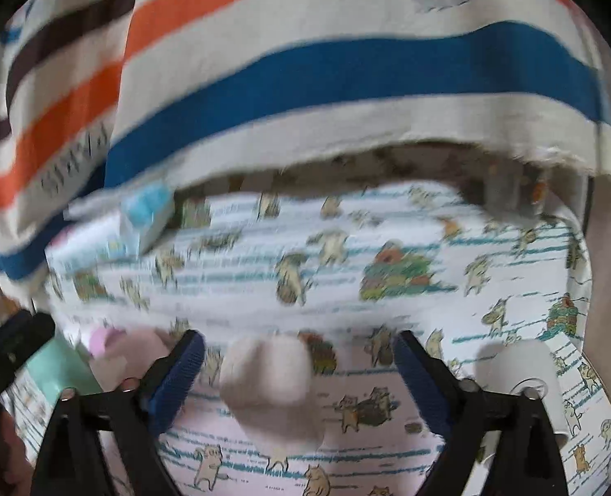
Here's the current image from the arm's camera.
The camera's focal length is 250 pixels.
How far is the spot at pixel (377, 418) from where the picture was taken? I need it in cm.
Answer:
Around 19.6 centimetres.
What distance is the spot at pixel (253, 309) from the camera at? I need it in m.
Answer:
I'd say 0.249 metres.
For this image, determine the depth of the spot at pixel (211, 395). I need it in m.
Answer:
0.239 metres from the camera.
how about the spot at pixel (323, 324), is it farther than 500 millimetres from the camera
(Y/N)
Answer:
N
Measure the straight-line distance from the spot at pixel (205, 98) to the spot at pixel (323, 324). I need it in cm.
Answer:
About 27.2 centimetres apart.
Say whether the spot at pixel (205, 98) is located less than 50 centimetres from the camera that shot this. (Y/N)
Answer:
Y
